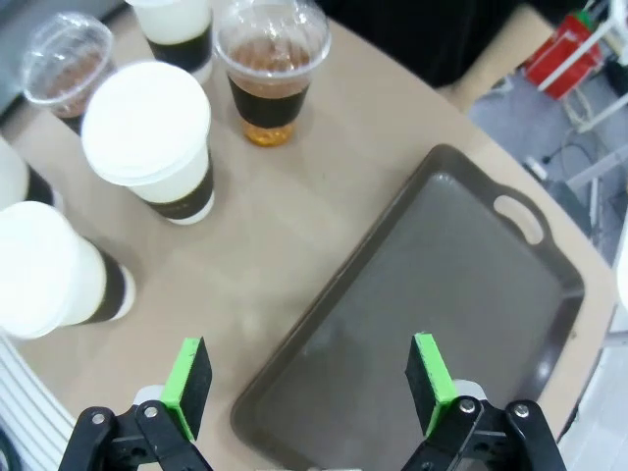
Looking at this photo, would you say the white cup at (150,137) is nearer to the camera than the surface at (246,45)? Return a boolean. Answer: True
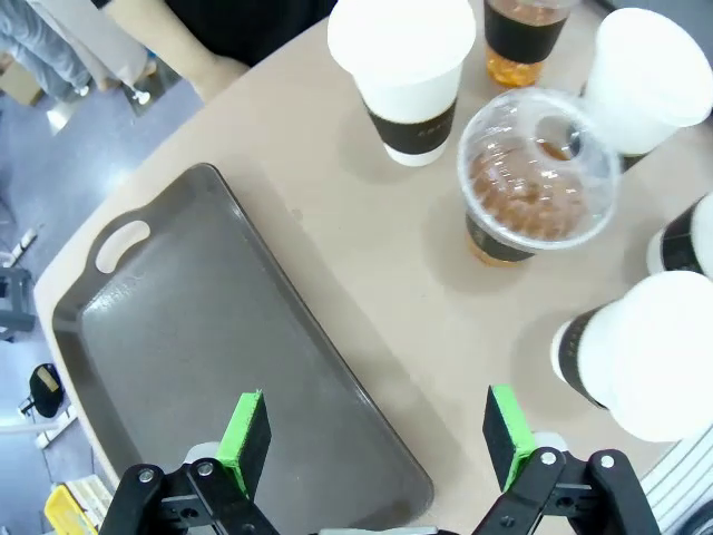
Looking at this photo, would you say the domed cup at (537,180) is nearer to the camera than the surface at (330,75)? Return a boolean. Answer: True
